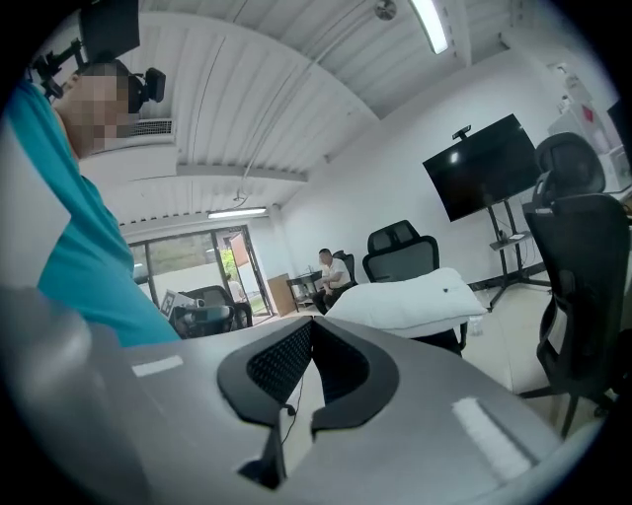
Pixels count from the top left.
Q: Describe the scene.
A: A wide-angle view shows a bright, white-walled room with a ribbed ceiling, black office chairs and a large screen on a stand. A person in a blue and white top wearing head-mounted gear is close by on the left, while another person in a white top sits further back. Dark gripper jaws are in the foreground, with a white pillow-like object beyond them.
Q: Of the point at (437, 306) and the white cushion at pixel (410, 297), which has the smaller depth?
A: The point at (437, 306).
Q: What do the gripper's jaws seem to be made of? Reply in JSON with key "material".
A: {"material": "plastic or rubber"}
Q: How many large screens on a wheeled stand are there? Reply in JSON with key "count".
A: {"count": 1}
